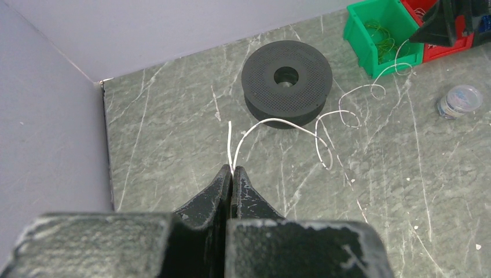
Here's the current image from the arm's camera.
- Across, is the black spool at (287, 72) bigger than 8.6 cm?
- Yes
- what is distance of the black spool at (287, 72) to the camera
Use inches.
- 23 in
